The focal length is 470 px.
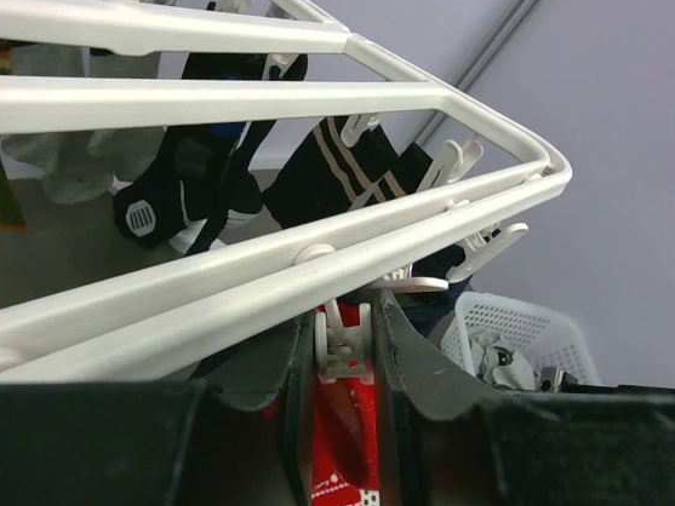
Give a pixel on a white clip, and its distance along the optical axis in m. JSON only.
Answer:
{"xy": [343, 341], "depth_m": 0.135}

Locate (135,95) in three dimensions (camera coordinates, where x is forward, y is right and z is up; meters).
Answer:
(0.140, -0.060, 0.047)

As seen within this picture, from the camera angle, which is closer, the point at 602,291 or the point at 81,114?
the point at 81,114

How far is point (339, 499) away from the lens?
0.56m

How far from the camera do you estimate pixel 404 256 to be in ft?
0.45

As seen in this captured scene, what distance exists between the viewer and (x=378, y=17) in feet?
2.29

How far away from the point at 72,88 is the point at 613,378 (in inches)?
33.65

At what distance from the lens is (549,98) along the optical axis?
0.78 metres

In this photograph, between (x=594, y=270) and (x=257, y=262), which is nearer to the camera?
(x=257, y=262)

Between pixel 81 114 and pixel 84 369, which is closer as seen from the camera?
pixel 84 369

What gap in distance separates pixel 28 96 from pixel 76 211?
0.60m

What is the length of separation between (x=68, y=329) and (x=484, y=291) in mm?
925

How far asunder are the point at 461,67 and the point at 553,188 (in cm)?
74.5

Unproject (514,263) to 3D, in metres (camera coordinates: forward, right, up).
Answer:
(0.882, 0.332, -0.019)

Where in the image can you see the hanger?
(192, 99)

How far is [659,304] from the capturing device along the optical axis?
68.9 centimetres

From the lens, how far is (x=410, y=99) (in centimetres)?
25.4

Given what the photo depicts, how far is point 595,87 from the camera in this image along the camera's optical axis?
2.357 feet

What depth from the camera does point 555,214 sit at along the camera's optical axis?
2.629 ft
